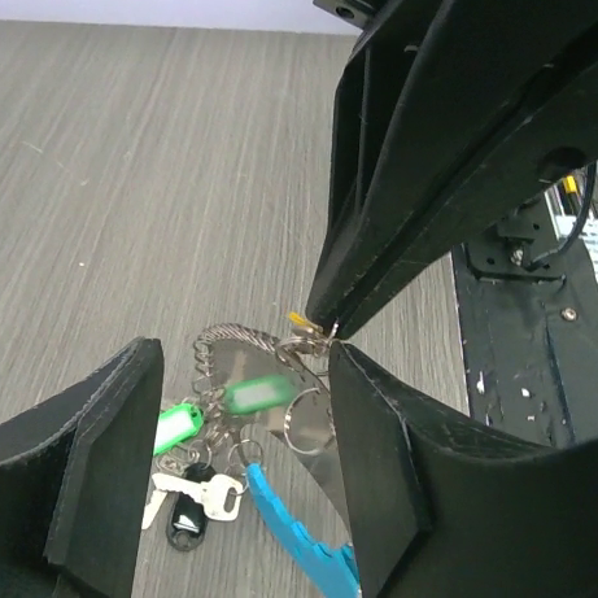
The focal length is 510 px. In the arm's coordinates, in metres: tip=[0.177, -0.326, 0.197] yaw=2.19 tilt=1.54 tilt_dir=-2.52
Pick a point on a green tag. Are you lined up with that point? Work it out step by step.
Green tag: at (179, 423)
Spot straight below the gripper: (264, 502)
Gap right in the image ≈ -0.049 m
Gap up in the image ≈ 0.042 m
Image right, in the arm's axes = (cos(yaw), sin(yaw)) = (cos(2.19), sin(2.19)) = (-0.580, 0.814)
Image up, in the arm's axes = (-sin(yaw), cos(yaw)) = (-0.814, -0.580)
Move = gap right · image right + gap up · image up = -0.049 · (-0.580, 0.814) + 0.042 · (-0.814, -0.580) = (-0.006, -0.064) m
Target = tip + move = (0.177, -0.326) + (-0.006, -0.064) = (0.171, -0.390) m
Distance to move = √((-0.006)² + (-0.064)²) = 0.064 m
Lined up (within 0.02 m)? 0.064 ≥ 0.02, so no
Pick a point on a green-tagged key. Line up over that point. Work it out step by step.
Green-tagged key: at (276, 391)
Spot straight below the gripper: (264, 502)
Gap right in the image ≈ 0.009 m
Gap up in the image ≈ 0.002 m
Image right, in the arm's axes = (cos(yaw), sin(yaw)) = (cos(2.19), sin(2.19)) = (-0.580, 0.814)
Image up, in the arm's axes = (-sin(yaw), cos(yaw)) = (-0.814, -0.580)
Move = gap right · image right + gap up · image up = 0.009 · (-0.580, 0.814) + 0.002 · (-0.814, -0.580) = (-0.007, 0.006) m
Target = tip + move = (0.177, -0.326) + (-0.007, 0.006) = (0.170, -0.320) m
Distance to move = √((-0.007)² + 0.006²) = 0.009 m
Lined up already (within 0.02 m)? 0.009 < 0.02, so yes
